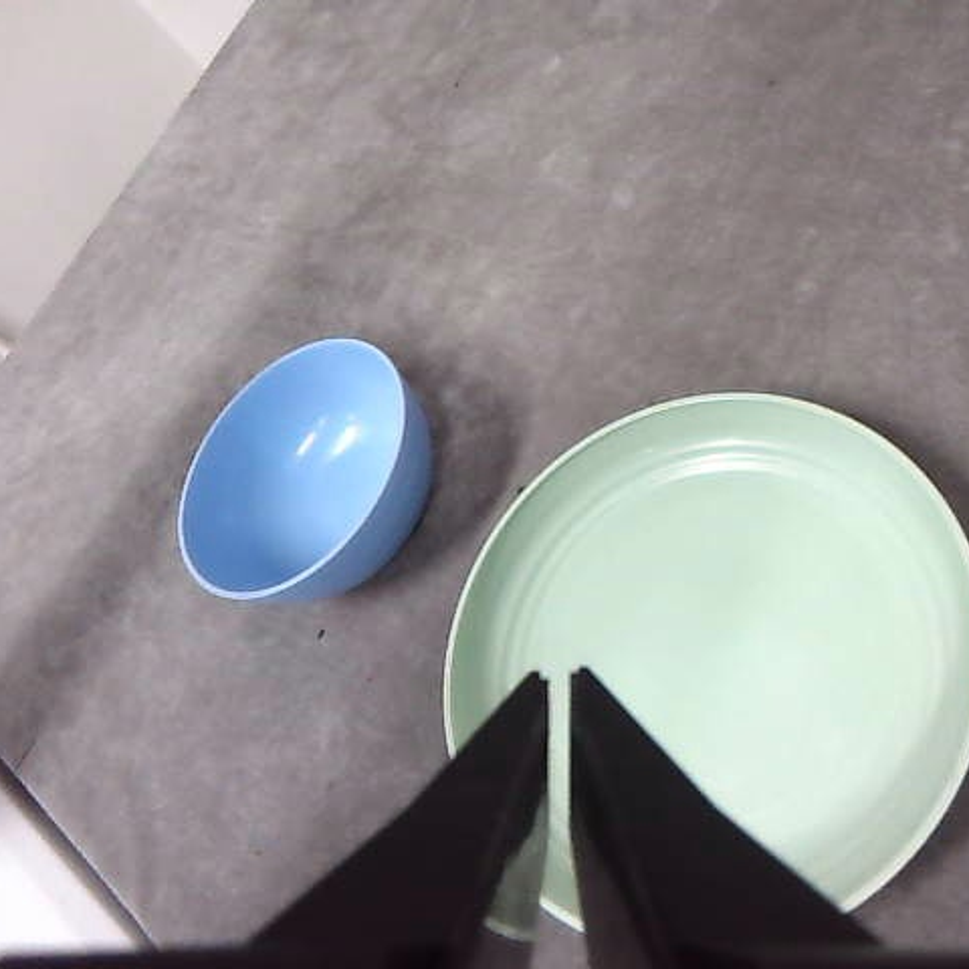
- Should the robot move its gripper left or right to line up with the blue bowl located at <307, 483>?
= left
- Which way along the left-right axis of the frame is the hand from the green plate located at <743, 556>?
= left
- Is it true that advancing the gripper 10 cm would make its fingertips overshoot the green plate located at <743, 556>? (yes/no)
= No.
